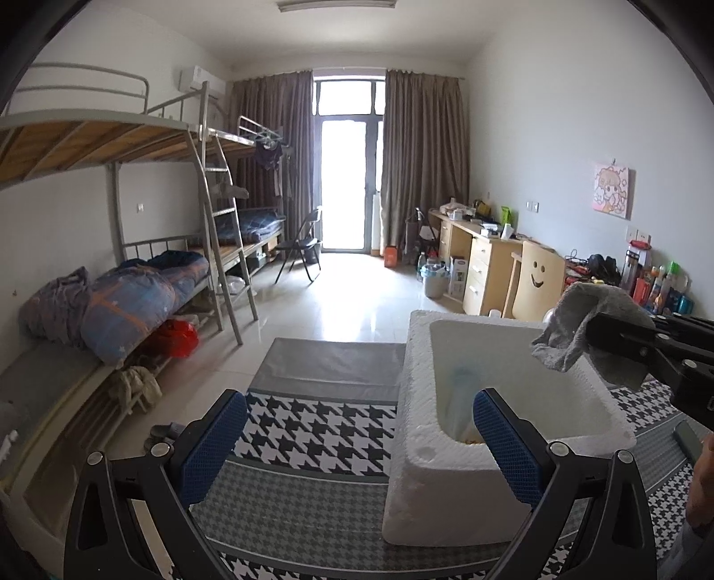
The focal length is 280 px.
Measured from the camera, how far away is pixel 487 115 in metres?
2.385

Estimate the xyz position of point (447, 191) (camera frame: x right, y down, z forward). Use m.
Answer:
(1.223, -1.645, 3.387)

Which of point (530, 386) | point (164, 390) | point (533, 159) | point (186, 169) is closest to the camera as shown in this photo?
point (530, 386)

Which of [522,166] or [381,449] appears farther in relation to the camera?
[522,166]

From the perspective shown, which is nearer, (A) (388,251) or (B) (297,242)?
(B) (297,242)

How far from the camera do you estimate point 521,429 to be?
74mm

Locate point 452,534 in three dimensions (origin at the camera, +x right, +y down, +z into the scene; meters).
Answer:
(0.076, 0.183, 0.159)

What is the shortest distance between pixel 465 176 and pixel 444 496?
3.938 metres

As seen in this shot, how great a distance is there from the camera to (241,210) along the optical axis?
3331 millimetres

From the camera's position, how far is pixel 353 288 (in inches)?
110.25

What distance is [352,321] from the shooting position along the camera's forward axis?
2.178m

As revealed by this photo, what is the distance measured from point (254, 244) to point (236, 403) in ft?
9.592

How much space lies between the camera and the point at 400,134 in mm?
3057

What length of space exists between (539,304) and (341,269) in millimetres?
2496

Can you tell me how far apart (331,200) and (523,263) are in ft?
9.892

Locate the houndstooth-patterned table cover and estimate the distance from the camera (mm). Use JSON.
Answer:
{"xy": [313, 428], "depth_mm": 327}

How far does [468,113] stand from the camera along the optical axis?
2846mm

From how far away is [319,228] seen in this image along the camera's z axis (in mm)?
3745
